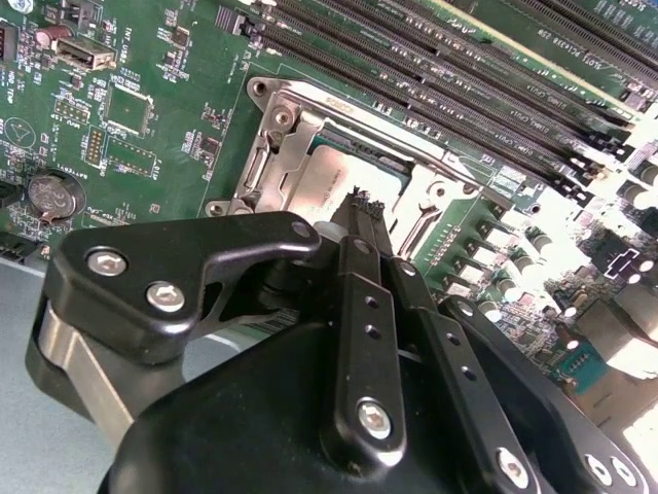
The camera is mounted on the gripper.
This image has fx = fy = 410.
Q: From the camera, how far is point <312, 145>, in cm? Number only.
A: 15.9
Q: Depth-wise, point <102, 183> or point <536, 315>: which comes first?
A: point <102, 183>
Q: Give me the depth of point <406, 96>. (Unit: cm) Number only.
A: 15.2
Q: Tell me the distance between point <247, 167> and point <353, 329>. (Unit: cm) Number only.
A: 10.2
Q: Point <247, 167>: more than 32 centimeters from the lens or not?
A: no
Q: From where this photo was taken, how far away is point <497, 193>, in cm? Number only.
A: 17.2
